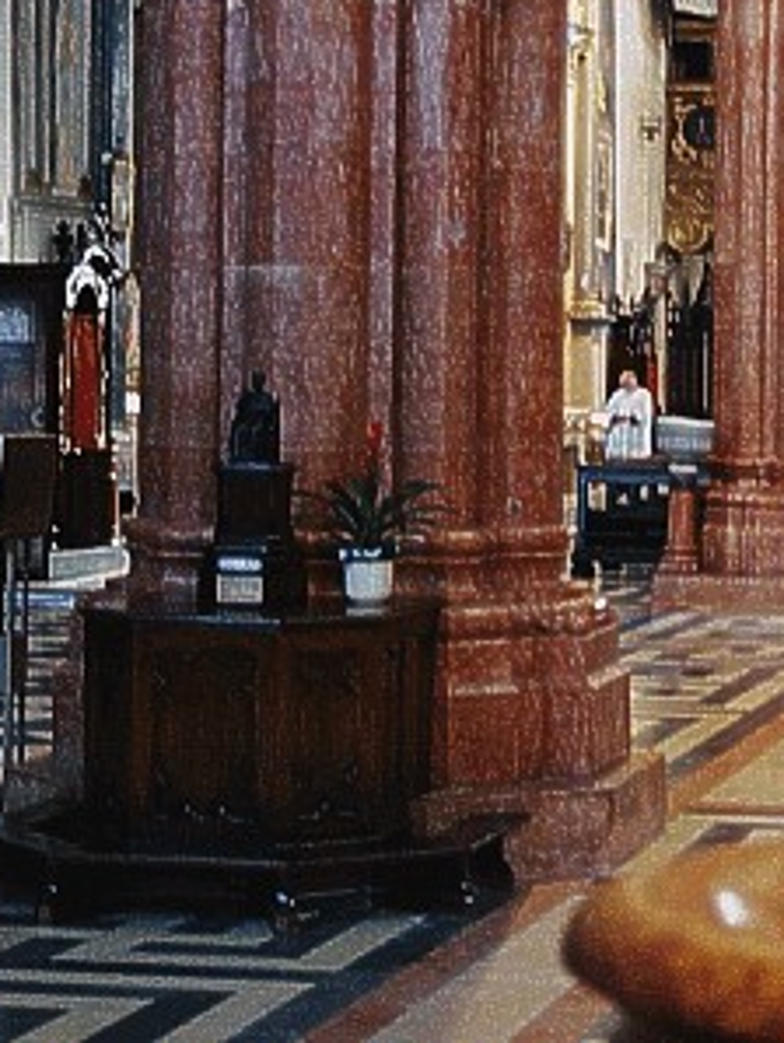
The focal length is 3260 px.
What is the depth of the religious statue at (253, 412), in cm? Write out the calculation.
Opposite edges: (254, 370), (253, 465)
True span ≈ 25.6 cm
Span in the image = √((254 - 253)² + (465 - 370)²) = 95 px
Depth = focal length × true span / span in the image = 3260 × 25.6 / 95 = 878.5 cm
